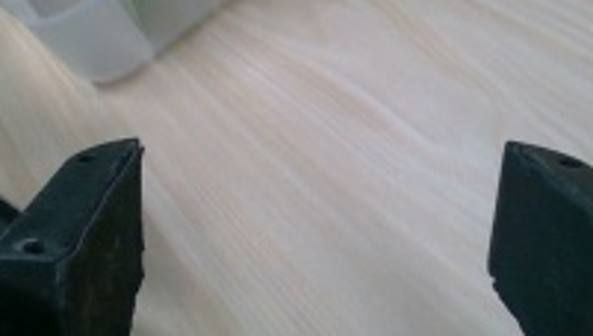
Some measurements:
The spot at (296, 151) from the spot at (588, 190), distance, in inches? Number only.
6.3
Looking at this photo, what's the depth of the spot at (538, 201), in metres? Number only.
0.092
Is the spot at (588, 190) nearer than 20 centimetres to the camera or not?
Yes.
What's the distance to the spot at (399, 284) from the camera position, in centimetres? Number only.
20.1
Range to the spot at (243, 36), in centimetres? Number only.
28.4
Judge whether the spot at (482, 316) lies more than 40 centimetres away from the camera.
No.
